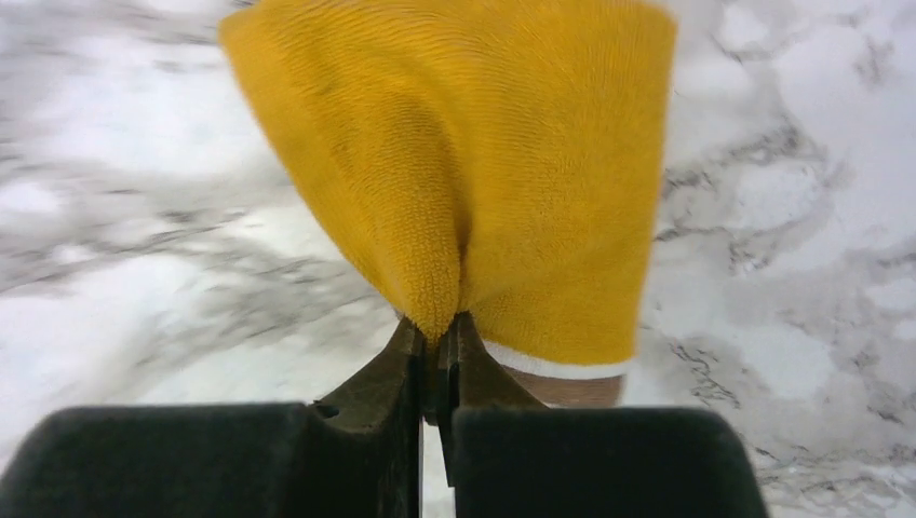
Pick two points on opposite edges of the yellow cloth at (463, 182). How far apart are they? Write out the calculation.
True size ~ 13.7 cm
Edges: (295, 182), (659, 182)
Size in pixels = 659 - 295 = 364 px
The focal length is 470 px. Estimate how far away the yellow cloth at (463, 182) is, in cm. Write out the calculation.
Distance = focal length * true size / size in pixels = 470 * 13.7 / 364 = 17.7 cm
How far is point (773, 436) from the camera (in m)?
0.20
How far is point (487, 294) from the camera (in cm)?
16.2
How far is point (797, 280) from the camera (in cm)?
19.4
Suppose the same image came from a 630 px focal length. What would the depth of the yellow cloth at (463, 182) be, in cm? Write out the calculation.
Distance = focal length * true size / size in pixels = 630 * 13.7 / 364 = 23.7 cm
